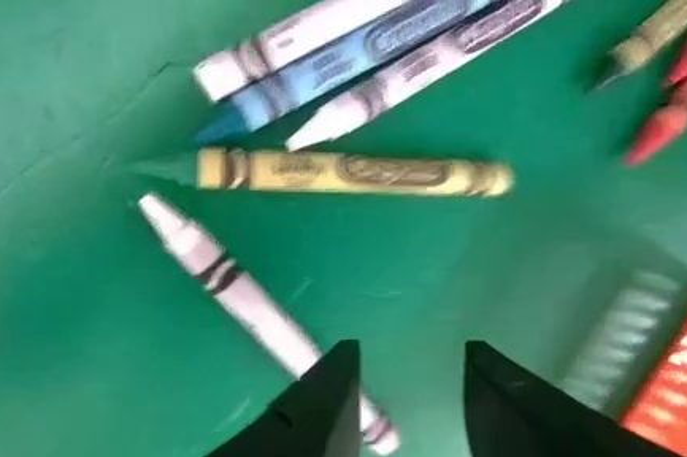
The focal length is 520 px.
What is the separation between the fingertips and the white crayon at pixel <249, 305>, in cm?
About 4.6 centimetres.

